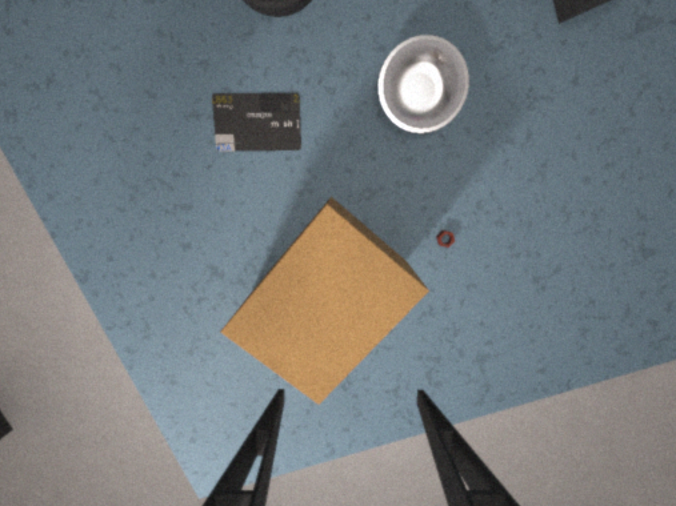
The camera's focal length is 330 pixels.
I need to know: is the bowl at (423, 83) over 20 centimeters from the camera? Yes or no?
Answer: Yes
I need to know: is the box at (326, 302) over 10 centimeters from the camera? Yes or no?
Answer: Yes
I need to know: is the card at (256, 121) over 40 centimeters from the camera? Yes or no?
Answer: No
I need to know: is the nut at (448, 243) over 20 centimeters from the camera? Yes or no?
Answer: Yes
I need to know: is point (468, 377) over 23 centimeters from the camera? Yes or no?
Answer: Yes
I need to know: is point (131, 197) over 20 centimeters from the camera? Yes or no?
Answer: Yes
